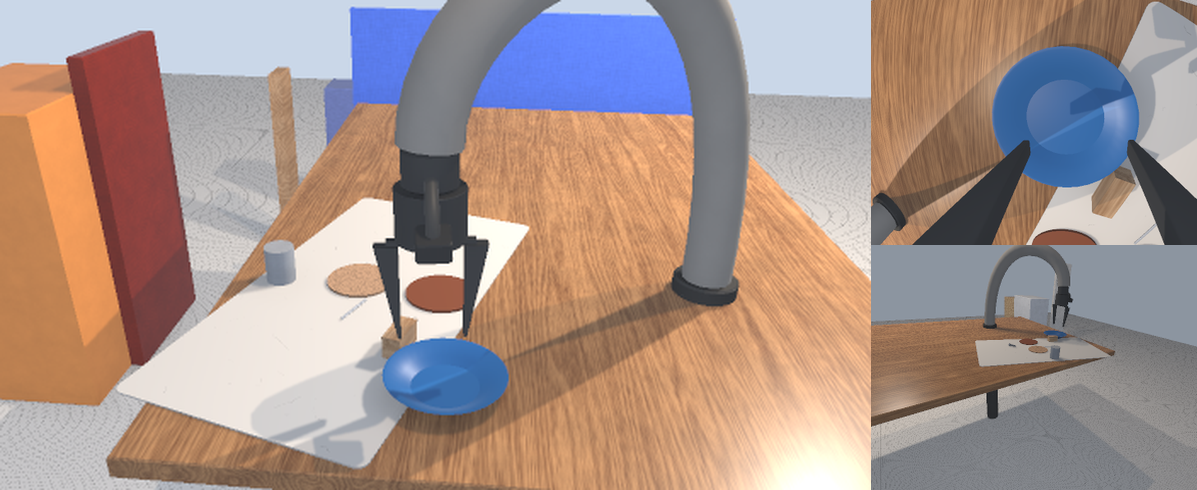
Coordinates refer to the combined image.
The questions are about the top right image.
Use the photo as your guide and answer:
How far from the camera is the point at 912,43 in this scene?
229 millimetres

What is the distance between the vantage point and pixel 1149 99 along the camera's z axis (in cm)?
18.4

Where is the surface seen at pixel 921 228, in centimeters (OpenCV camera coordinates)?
(-24.3, 21.8, 35.7)

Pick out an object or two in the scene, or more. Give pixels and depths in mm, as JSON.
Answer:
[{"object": "plate", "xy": [1067, 115], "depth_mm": 205}, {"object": "block", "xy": [1112, 192], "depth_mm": 193}]

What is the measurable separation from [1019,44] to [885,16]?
0.744ft

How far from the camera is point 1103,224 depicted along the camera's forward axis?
0.25m

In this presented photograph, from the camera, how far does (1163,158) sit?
19.9 cm

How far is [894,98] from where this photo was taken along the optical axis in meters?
0.26

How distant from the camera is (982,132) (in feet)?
0.79

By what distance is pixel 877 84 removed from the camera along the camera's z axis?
0.876 feet

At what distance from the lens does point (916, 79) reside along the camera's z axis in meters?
0.24

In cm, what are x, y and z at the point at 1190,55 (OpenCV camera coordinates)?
(15.6, -6.7, 15.8)
